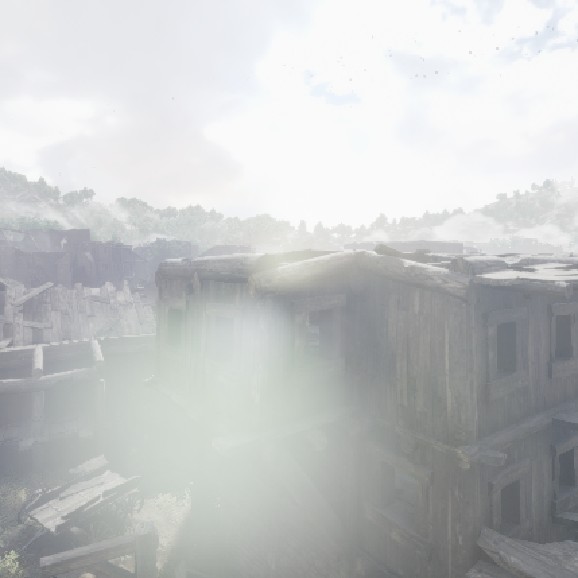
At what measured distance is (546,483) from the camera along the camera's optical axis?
8587 millimetres

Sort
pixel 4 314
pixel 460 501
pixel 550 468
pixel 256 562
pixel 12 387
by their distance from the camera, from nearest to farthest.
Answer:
pixel 460 501 → pixel 550 468 → pixel 256 562 → pixel 12 387 → pixel 4 314

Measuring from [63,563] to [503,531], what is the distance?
7107 millimetres

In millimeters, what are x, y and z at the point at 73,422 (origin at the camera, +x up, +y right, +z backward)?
(-5620, -9027, -17462)

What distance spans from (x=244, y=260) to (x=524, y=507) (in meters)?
6.71

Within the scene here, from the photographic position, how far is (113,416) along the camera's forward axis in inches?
773

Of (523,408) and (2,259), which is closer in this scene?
(523,408)

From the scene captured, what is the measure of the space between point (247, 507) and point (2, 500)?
8.36 meters

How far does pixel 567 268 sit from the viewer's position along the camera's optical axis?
26.5 feet

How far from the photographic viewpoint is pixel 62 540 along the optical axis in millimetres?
12250

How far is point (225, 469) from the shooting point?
12260 millimetres

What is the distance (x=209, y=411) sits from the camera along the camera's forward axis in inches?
324

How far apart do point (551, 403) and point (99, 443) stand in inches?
634

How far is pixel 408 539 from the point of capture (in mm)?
7573

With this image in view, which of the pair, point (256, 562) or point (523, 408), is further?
point (256, 562)

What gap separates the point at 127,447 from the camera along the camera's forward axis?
1883 cm

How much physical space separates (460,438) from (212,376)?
4.48 m

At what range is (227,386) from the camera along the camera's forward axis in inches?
317

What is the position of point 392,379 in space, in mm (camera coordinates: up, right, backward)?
(-1658, 1857, -7890)

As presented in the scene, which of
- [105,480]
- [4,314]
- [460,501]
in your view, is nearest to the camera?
[460,501]

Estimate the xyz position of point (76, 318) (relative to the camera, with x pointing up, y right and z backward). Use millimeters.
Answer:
(-1517, -10488, -20618)

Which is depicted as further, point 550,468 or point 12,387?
point 12,387

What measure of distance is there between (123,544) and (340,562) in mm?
4681
